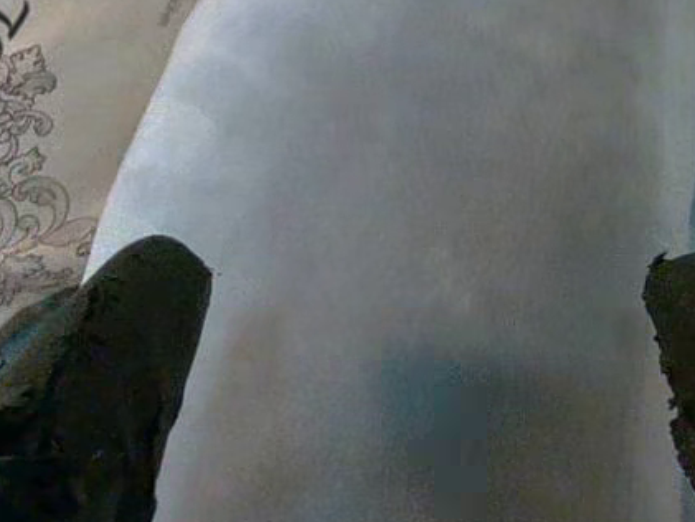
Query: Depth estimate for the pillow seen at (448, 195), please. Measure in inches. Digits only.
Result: 6
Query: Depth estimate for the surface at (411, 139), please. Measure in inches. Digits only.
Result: 6
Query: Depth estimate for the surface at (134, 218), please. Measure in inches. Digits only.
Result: 7
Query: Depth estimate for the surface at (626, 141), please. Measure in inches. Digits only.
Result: 6
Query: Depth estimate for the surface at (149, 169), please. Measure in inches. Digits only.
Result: 7
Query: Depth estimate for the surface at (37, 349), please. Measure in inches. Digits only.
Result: 3
